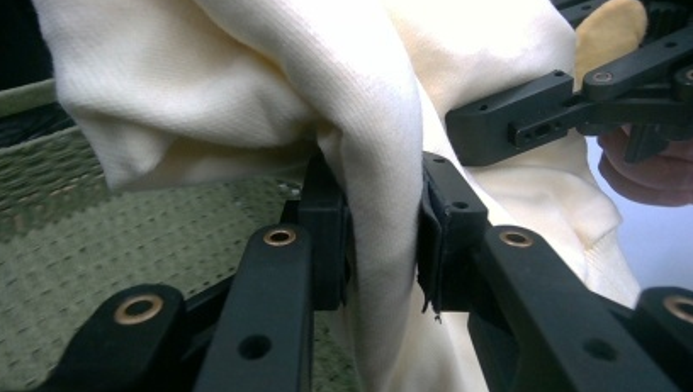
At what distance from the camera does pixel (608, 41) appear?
About 13.3 centimetres.

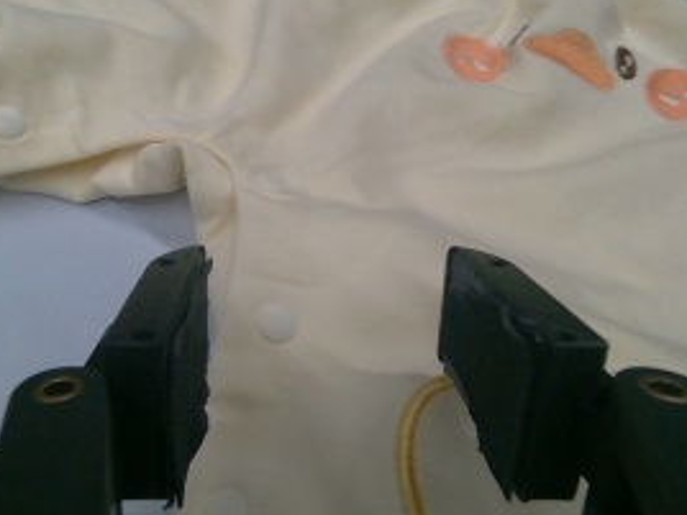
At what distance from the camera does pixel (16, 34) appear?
About 15.5 centimetres.

